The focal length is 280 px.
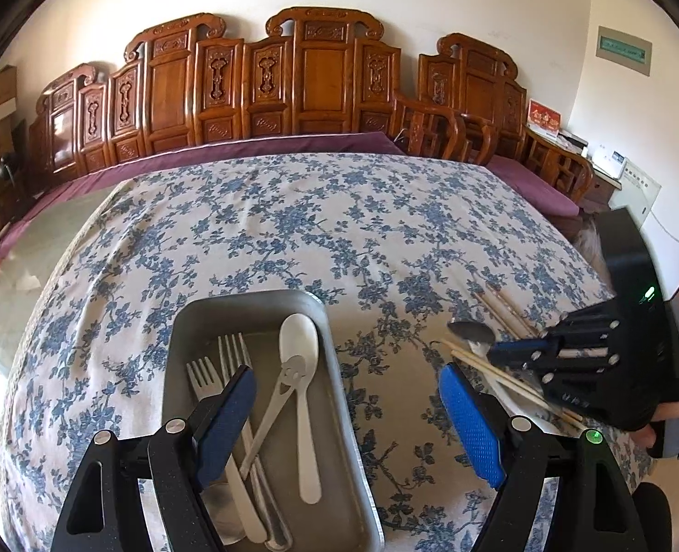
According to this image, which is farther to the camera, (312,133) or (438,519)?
(312,133)

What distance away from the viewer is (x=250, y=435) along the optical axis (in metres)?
0.178

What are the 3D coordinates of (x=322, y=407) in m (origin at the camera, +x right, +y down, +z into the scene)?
(-0.014, 0.103, 0.206)

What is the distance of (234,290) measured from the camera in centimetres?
29.5

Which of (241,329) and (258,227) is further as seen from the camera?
(258,227)

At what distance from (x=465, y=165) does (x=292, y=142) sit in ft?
2.194

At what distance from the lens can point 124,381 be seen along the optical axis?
0.197 m

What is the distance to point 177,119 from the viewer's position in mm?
977

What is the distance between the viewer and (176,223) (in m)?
0.385

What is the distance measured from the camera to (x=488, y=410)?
0.262ft

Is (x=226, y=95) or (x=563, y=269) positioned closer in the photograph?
(x=563, y=269)

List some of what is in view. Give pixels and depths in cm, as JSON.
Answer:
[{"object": "metal smiley-handled spoon", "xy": [281, 394], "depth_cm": 20.0}, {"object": "white spoon", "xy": [300, 343], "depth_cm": 22.8}, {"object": "grey tray", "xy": [262, 302], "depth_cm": 22.5}]

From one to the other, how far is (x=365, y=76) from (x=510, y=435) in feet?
4.488

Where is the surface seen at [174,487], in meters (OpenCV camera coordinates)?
(-0.042, 0.052, 0.047)

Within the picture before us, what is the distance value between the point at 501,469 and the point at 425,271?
0.963ft

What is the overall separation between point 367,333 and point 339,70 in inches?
48.42

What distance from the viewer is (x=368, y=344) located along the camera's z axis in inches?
10.08

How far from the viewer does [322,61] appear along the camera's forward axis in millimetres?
982
